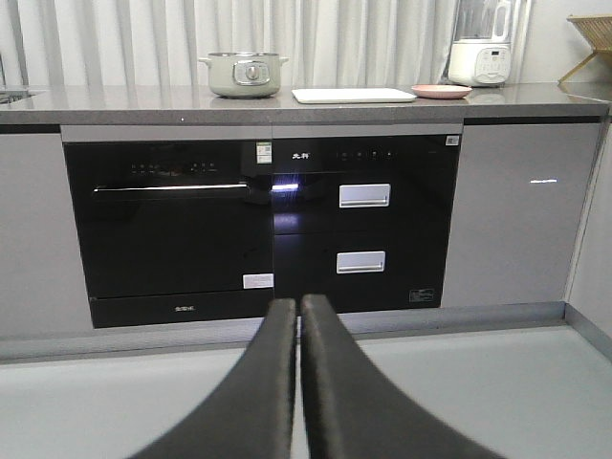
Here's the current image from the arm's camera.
The distance between the lens and the pale green pot near column 243, row 74 is 148 cm.
From the lens, the point at column 265, row 306 is about 159 cm away.
The point at column 389, row 343 appears at a camera distance of 165 cm.
Between the pale green pot near column 243, row 74 and the point at column 228, row 418, the distance is 148 cm.
From the camera's viewpoint, the farther of the point at column 272, row 230 and the point at column 528, row 303 is the point at column 528, row 303.
Taking depth into account, the point at column 542, row 252 and the point at column 265, row 306 are 96 cm apart.
In the comparison between the point at column 228, row 418 and the point at column 78, row 338, the closer to the camera is the point at column 228, row 418.
The camera is separated from the point at column 542, row 252 by 163 cm.
